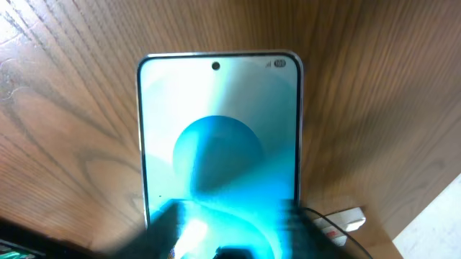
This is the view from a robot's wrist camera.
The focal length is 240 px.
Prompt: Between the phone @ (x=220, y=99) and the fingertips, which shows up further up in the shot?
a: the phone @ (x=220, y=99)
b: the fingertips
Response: a

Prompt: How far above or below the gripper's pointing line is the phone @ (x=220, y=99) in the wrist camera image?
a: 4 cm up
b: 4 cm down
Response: a

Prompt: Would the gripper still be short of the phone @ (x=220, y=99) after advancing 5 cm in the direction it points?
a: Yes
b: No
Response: b

